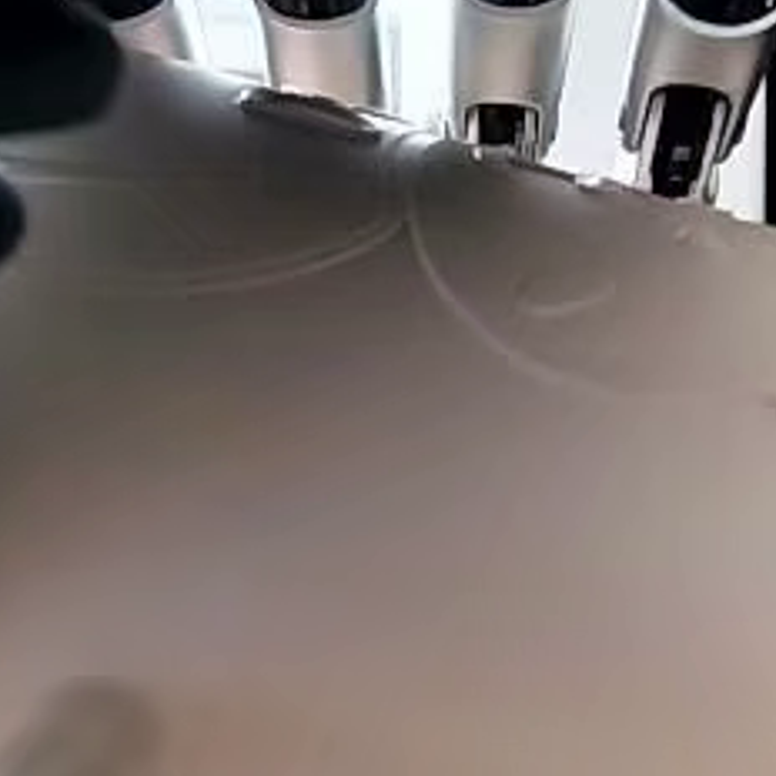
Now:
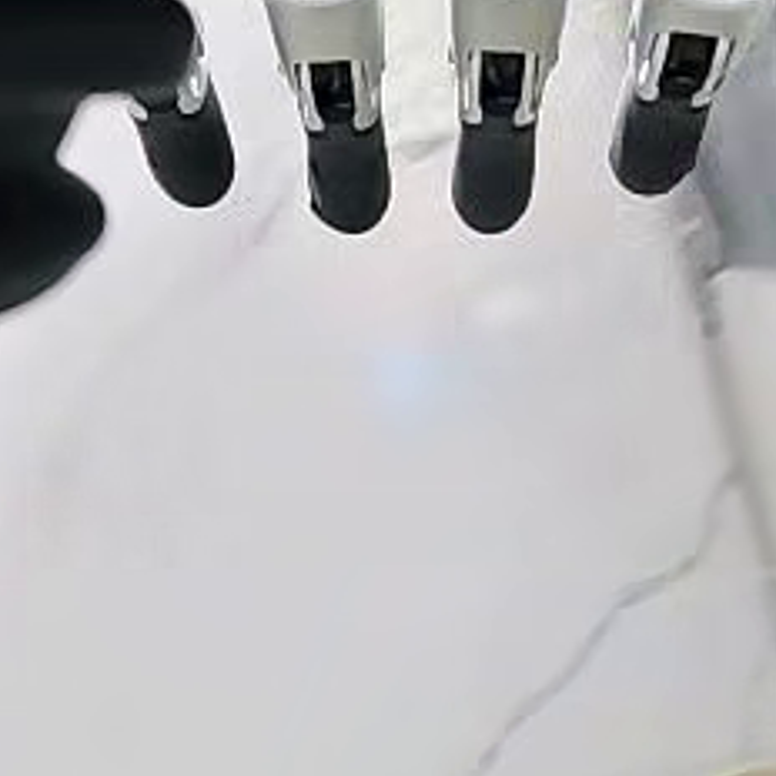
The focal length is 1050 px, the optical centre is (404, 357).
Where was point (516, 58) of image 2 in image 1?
on the gripper
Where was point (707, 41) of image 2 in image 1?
on the gripper
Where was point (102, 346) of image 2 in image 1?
out of view
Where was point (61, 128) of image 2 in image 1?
on the gripper
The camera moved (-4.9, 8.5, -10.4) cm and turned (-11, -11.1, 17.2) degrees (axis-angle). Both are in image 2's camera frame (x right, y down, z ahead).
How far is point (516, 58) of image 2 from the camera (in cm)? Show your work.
Match in image 1: it moves with the camera, so can't triangulate
Depth ≈ 14.7 cm
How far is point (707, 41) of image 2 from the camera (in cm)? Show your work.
Match in image 1: it moves with the camera, so can't triangulate
Depth ≈ 14.0 cm
